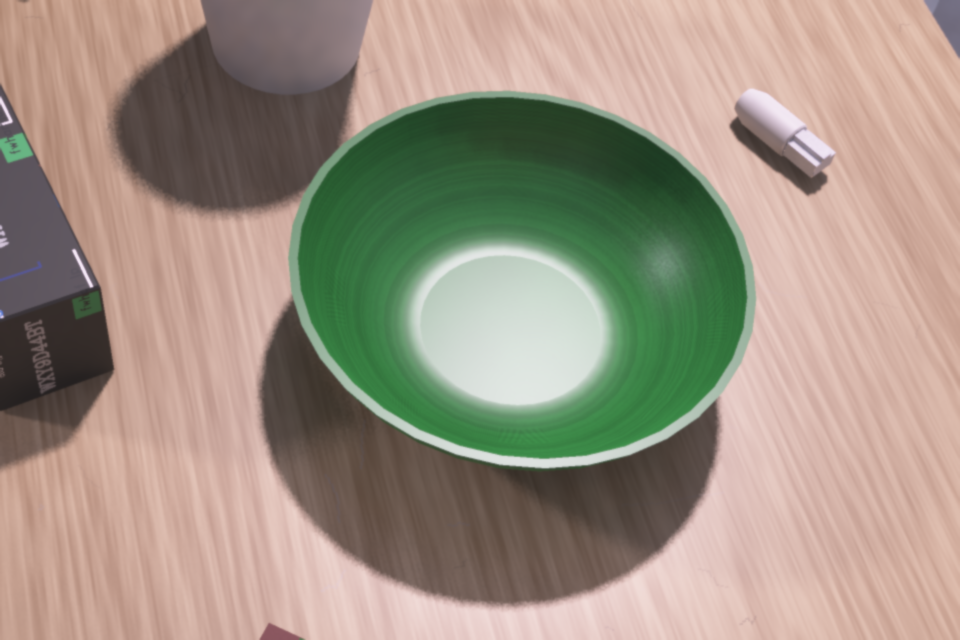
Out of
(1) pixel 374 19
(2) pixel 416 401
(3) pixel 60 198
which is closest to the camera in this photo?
(2) pixel 416 401

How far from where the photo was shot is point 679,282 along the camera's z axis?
51.4 centimetres

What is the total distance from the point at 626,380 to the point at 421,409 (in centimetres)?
7.1

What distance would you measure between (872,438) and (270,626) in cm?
21.5

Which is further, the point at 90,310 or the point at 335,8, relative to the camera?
the point at 335,8

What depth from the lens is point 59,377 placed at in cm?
47.7

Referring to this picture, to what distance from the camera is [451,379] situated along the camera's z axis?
1.632ft

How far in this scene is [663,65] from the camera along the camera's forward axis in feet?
1.968

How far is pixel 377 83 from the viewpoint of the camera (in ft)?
1.894

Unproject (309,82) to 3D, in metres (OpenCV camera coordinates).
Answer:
(-0.064, -0.090, 0.565)

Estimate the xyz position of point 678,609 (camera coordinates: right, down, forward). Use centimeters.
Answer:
(6.1, 9.0, 46.2)

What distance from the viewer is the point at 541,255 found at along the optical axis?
532 millimetres

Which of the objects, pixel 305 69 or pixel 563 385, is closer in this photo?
pixel 563 385

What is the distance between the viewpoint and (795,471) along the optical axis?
0.496 metres

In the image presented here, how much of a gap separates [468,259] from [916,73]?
0.713 feet

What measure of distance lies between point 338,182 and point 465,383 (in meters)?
0.080

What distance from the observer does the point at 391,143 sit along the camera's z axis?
51.5 centimetres

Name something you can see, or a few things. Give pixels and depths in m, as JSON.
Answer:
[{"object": "bowl", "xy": [522, 280], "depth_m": 0.525}]
